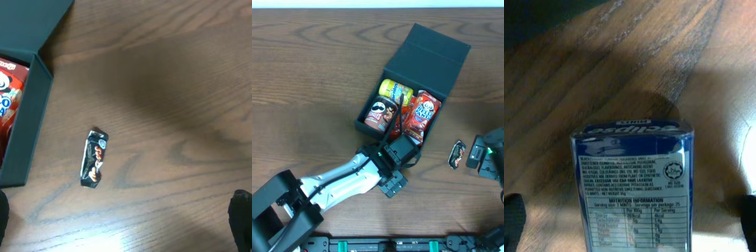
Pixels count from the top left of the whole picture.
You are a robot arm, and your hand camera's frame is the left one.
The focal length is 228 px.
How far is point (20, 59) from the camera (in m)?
0.318
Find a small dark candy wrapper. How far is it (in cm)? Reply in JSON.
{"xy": [94, 158], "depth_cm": 33.3}
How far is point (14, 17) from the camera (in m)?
0.353
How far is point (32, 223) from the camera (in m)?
0.335
